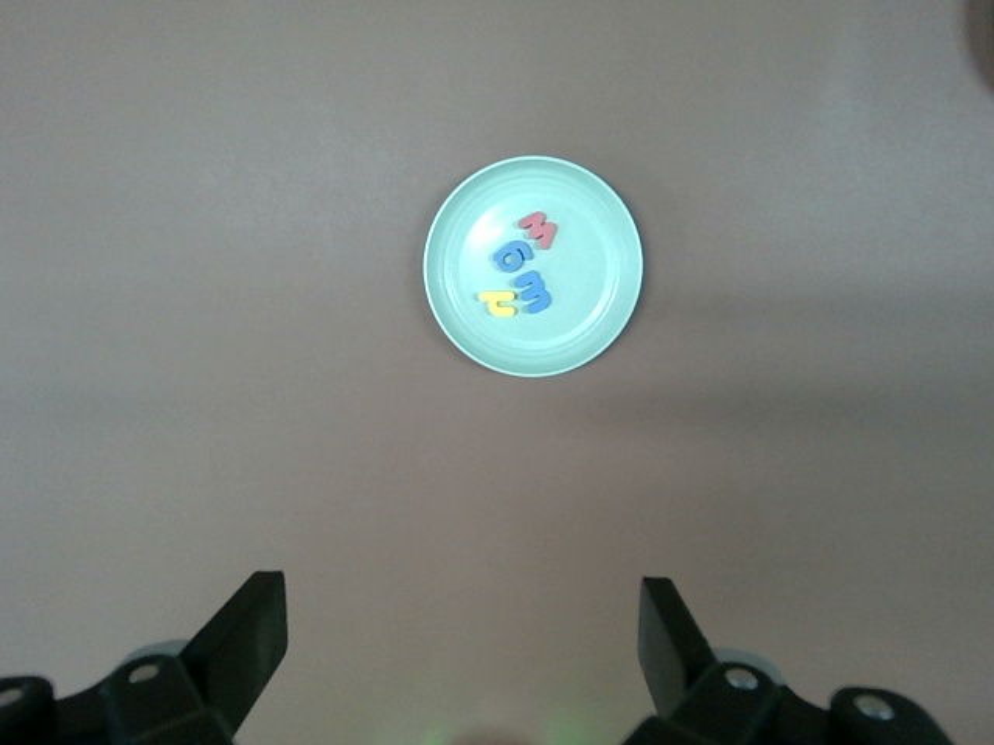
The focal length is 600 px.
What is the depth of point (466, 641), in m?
0.664
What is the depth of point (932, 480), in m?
0.603
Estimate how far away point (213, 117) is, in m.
0.557
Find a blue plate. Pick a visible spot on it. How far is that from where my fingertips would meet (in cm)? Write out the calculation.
Where the fingertips would meet: pixel (464, 606), depth ≈ 16.4 cm
Blue plate: pixel (533, 252), depth ≈ 56.6 cm
Forward = object depth − fingertip depth = 56.6 − 16.4 = 40.2 cm
Right of the fingertips ≈ 4.0 cm
Down from the fingertips ≈ -18.1 cm
Total distance = √(forward² + right² + down²) = √(40.2² + 4.0² + (-18.1)²) = 44.3 cm
